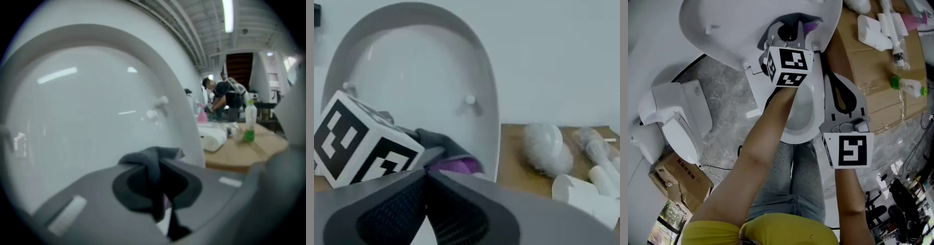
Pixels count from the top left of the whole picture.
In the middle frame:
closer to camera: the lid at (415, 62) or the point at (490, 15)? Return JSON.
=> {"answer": "lid at (415, 62)"}
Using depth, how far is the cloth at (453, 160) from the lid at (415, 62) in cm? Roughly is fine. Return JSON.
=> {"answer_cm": 18}
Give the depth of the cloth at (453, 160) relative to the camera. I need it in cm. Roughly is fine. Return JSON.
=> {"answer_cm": 28}
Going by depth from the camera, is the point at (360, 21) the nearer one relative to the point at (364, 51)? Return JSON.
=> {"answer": true}
